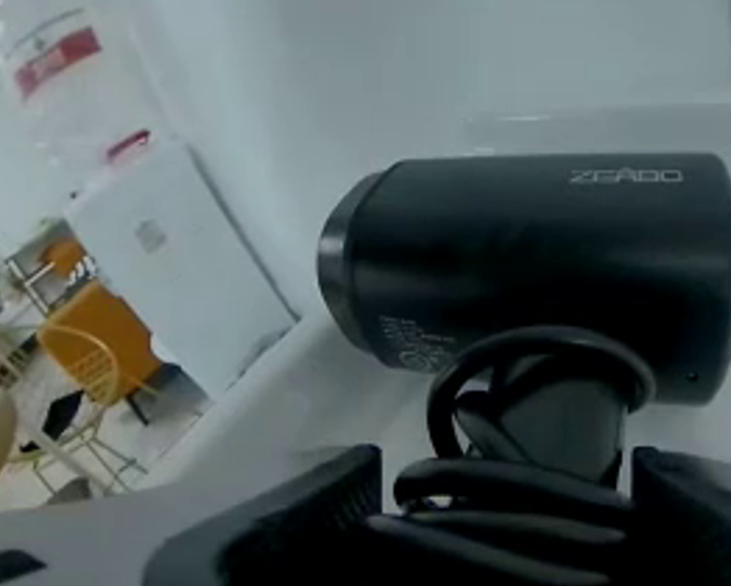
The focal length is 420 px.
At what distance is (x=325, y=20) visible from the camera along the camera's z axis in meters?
0.38

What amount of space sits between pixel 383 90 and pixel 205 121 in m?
0.55

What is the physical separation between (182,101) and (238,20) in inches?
16.95

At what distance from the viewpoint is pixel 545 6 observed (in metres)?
0.24

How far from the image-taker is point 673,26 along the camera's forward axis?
0.19 meters

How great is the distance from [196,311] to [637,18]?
1126 mm

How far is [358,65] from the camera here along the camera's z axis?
1.282ft

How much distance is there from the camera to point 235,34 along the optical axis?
510 mm

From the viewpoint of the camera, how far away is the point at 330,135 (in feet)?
1.67

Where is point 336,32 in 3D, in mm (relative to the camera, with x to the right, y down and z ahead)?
(-42, -255, 381)

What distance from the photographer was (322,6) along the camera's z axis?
0.37 m

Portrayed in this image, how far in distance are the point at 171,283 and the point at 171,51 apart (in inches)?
21.18

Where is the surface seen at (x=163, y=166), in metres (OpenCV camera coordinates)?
(-0.480, -0.279, 0.963)

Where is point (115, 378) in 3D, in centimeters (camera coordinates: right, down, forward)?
(-114.0, 39.2, 190.4)

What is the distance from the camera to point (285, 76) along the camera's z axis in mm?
494

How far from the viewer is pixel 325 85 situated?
1.478ft
